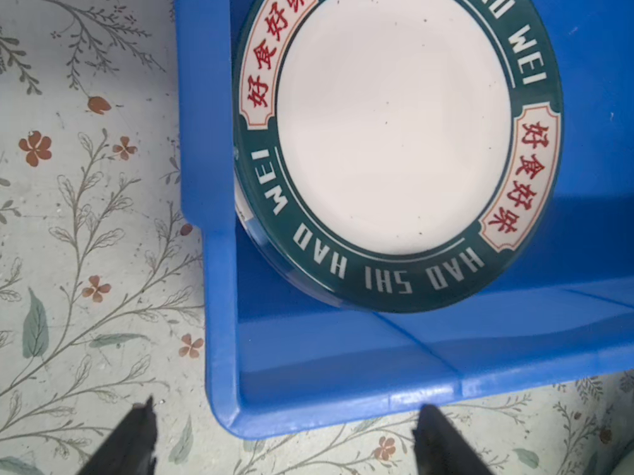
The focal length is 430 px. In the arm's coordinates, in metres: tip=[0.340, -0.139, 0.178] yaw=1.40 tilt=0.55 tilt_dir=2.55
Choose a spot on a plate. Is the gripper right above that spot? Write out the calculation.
Plate: at (400, 86)
Going straight down, the gripper lands at: (232, 338)
Offset right in the image ≈ 0.106 m
Offset up in the image ≈ 0.112 m
Image right, in the arm's axes = (cos(yaw), sin(yaw)) = (cos(1.40), sin(1.40)) = (0.170, 0.985)
Image up, in the arm's axes = (-sin(yaw), cos(yaw)) = (-0.985, 0.170)
Move = offset right × image right + offset up × image up = 0.106 × (0.170, 0.985) + 0.112 × (-0.985, 0.170) = (-0.092, 0.123) m
Goal = tip + move = (0.340, -0.139) + (-0.092, 0.123) = (0.248, -0.016) m
Distance to move = √((-0.092)² + 0.123²) = 0.154 m
Lined up (within 0.02 m)? 0.154 ≥ 0.02, so no
